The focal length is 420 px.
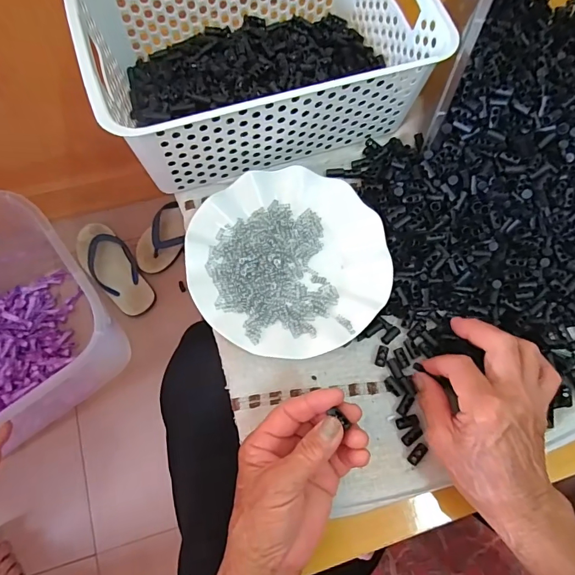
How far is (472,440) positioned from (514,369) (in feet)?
0.20

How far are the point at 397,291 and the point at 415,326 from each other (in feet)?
0.12

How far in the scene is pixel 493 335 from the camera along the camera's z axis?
325 millimetres

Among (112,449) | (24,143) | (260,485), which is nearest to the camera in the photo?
(260,485)

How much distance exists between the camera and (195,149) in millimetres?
363

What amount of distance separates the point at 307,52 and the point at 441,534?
52.2 cm

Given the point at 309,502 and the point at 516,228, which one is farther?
the point at 516,228

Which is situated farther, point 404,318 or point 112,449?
point 112,449

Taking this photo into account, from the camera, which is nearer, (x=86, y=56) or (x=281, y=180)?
(x=86, y=56)

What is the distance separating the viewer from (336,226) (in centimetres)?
41.1

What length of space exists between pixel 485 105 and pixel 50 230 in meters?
0.63

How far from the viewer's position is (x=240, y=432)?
0.36m

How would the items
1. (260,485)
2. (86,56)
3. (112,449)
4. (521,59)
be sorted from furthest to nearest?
(112,449)
(521,59)
(86,56)
(260,485)

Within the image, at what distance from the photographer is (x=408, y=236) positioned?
1.294ft

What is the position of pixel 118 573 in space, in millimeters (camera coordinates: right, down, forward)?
(-300, 508, 737)

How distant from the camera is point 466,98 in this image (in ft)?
1.21

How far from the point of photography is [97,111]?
0.32 meters

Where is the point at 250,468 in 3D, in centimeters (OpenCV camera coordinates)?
(-2.7, 13.2, 30.3)

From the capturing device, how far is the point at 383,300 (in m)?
0.38

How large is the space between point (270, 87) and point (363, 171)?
0.12 metres

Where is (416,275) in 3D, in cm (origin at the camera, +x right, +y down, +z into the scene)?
(11.9, -1.1, 38.5)

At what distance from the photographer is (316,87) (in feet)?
1.12

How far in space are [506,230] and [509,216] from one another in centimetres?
1.3
